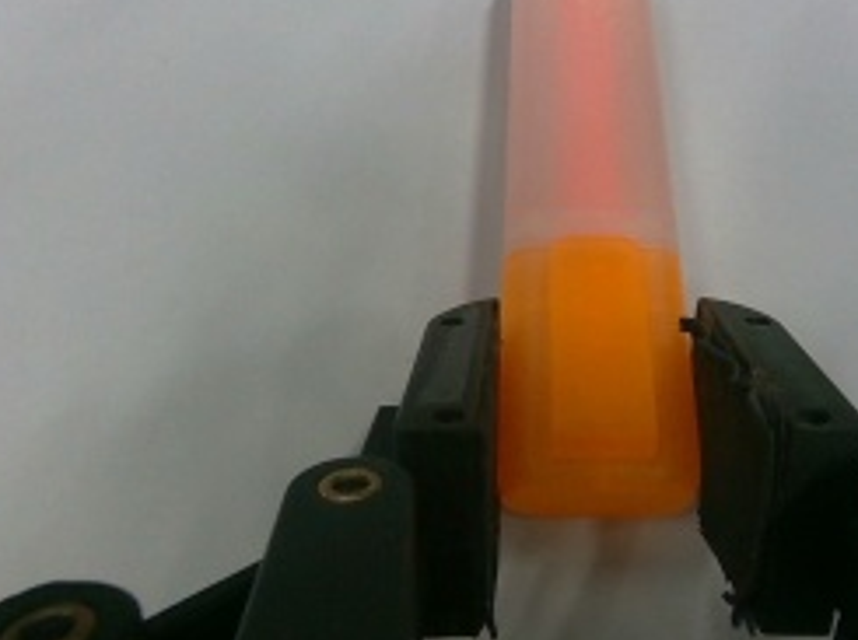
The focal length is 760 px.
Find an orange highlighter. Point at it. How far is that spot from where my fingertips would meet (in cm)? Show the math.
Where the fingertips would meet: pixel (589, 390), depth ≈ 11.4 cm
Orange highlighter: pixel (600, 452), depth ≈ 8.2 cm
Forward = object depth - fingertip depth = 8.2 - 11.4 = -3.2 cm
Right of the fingertips ≈ -0.2 cm
Down from the fingertips ≈ 0.5 cm
Straight-line distance = √(forward² + right² + down²) = √((-3.2)² + (-0.2)² + 0.5²) = 3.2 cm
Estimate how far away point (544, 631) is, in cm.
9.9
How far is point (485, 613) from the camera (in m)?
0.077
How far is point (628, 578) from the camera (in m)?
0.102
